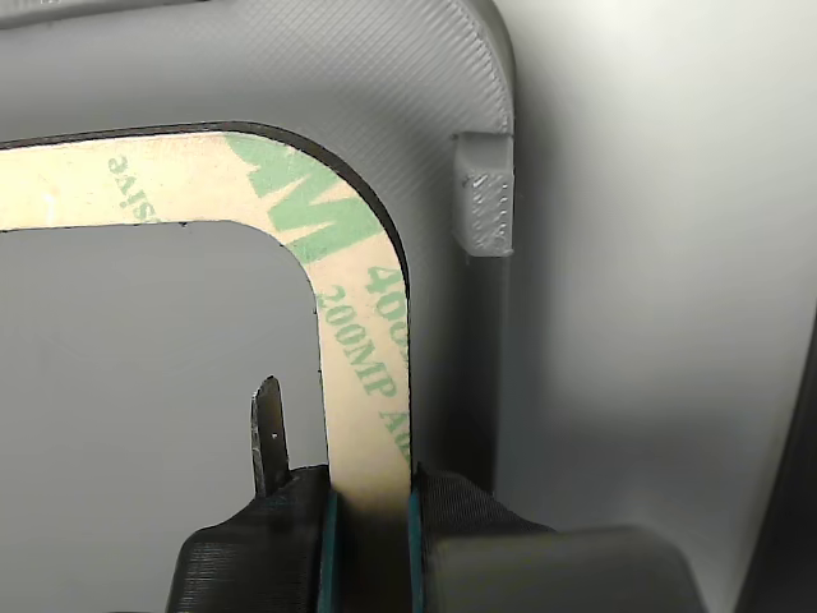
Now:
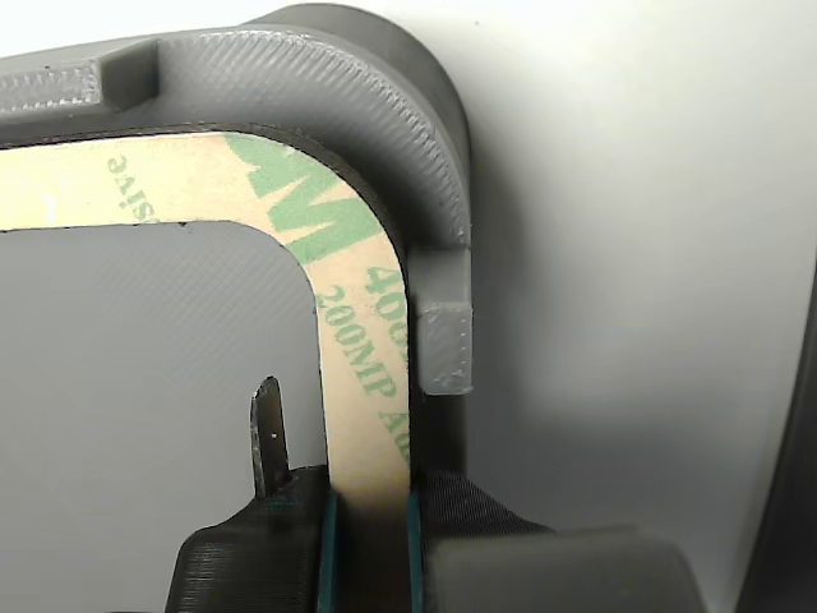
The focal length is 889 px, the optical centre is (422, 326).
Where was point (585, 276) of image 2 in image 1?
[620, 196]
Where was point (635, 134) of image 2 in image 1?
[667, 65]
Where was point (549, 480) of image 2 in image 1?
[583, 398]
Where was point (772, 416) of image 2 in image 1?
[797, 346]
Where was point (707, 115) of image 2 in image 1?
[734, 51]
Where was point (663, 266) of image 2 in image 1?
[693, 190]
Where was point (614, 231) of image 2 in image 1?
[648, 155]
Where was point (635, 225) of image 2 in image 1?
[667, 150]
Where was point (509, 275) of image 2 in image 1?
[550, 192]
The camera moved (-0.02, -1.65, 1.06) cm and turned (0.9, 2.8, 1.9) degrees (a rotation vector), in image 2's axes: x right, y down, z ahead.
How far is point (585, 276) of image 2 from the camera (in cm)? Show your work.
Match in image 1: (620, 196)
Lens distortion: small
With the camera's turn undone = (620, 196) rotated by (-0.9, -2.8, -1.9) degrees = (570, 206)
Shift in y = 206 − 276 = -70 px
Pixels from centre = 206 − 326 = -120 px
Depth = (focal length × move down − pixels from centre × move ahead) / shift = (889 × (-1.65) − (-120) × 1.06) / (-70) = (-1466.85 − (-127.2)) / (-70) = -1339.65 / (-70) = 19.1 cm
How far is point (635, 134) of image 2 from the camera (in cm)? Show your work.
Match in image 1: (667, 65)
Lens distortion: too large to triangulate
Estimated depth ≈ 16.8 cm
